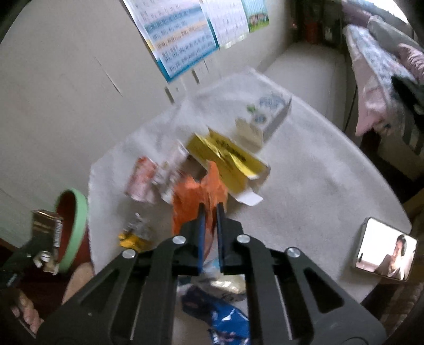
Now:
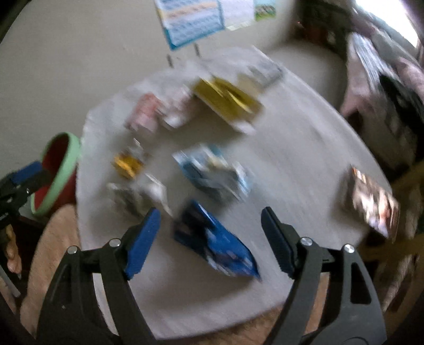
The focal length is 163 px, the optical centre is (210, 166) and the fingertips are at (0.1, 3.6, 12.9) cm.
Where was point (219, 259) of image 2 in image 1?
[222, 335]
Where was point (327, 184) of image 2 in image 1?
[342, 244]
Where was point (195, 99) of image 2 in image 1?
[191, 162]
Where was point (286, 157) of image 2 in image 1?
[297, 224]
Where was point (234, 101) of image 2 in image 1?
[234, 165]
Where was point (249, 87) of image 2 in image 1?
[249, 135]
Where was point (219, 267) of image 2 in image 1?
[220, 342]
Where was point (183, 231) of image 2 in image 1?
[190, 306]
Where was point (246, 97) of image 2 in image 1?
[248, 157]
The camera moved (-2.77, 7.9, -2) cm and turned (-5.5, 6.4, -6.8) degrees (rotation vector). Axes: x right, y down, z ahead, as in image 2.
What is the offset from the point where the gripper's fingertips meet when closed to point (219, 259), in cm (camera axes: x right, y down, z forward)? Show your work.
Same point in image 1: (222, 335)
Lens distortion: too large to triangulate
Estimated depth: about 13.7 cm
Right of the camera: about 0.8 cm
Down from the camera: about 8.8 cm
From the fingertips = (right, down, depth) - fingertips = (0.8, 8.8, 13.7) - (0.1, 3.6, 12.9) = (0.7, 5.2, 0.8) cm
Would closing now pinch that exact spot? no
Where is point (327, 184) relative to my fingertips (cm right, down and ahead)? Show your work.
Same point in image 1: (342, 244)
Lens distortion: too large to triangulate
Estimated depth: about 18.5 cm
Right of the camera: about 16.5 cm
Down from the camera: about 2.5 cm
From the fingertips = (right, down, depth) - fingertips = (16.5, 2.5, 18.5) - (0.1, 3.6, 12.9) = (16.4, -1.1, 5.6) cm
Would closing now pinch that exact spot? no
